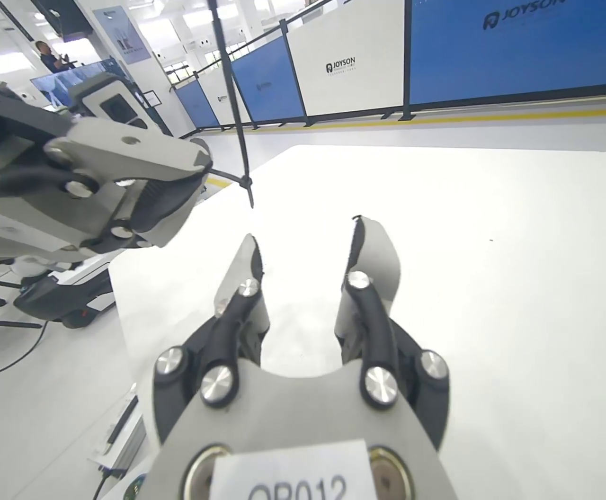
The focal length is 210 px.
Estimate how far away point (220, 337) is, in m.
0.069
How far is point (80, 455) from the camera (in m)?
0.890
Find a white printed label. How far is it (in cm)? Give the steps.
Position in the image: (335, 471)
Opposite edges: (214, 469), (370, 469)
Span in pixels = 370 − 214 = 156 px
True span ≈ 3.3 cm
Depth = focal length × true span ÷ span in pixels = 210 × 3.3 ÷ 156 = 4.4 cm
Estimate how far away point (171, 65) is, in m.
4.291
